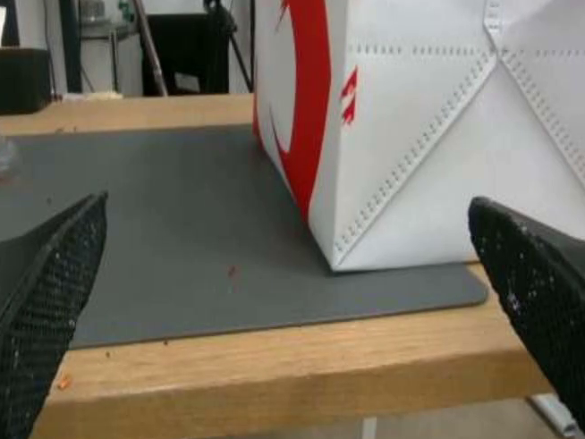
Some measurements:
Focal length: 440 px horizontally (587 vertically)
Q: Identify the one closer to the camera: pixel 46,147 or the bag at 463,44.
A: That's the bag at 463,44.
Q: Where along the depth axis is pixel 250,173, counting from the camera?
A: I'd estimate 0.416 m.
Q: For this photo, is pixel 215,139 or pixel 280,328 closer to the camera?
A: It's pixel 280,328.
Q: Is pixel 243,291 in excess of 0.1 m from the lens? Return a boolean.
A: true
